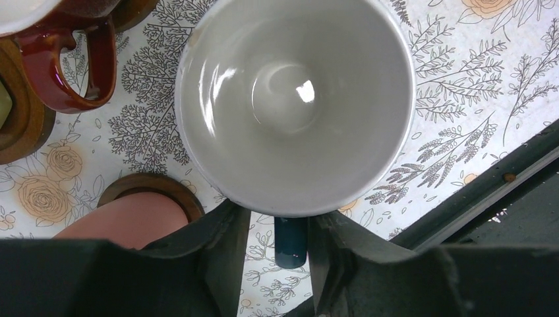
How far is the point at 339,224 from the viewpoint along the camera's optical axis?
95 millimetres

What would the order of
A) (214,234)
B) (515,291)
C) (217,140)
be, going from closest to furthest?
(515,291) → (214,234) → (217,140)

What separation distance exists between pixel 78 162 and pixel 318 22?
216mm

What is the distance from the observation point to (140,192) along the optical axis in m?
0.219

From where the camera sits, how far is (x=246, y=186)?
0.361 feet

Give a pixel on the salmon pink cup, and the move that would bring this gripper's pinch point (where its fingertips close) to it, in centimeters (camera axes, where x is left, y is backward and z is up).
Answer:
(125, 221), offset (9.0, -1.8, -1.7)

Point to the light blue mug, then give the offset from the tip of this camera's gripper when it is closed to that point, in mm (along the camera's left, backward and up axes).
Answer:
(293, 99), offset (-8, 20, 47)

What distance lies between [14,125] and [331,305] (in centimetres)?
24.5

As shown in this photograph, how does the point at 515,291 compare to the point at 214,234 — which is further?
the point at 214,234

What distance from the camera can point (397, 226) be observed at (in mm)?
240

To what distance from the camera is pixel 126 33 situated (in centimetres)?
19.0

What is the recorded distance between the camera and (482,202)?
0.234 metres

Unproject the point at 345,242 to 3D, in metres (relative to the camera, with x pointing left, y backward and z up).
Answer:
(-0.018, -0.079, -0.022)

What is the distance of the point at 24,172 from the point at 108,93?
14.4 centimetres

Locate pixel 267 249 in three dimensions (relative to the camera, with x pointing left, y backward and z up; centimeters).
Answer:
(1.1, -24.7, -7.6)

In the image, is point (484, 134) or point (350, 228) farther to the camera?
point (484, 134)

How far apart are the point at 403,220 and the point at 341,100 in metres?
0.163

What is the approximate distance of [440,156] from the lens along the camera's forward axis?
219 millimetres

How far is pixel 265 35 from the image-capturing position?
0.349 feet
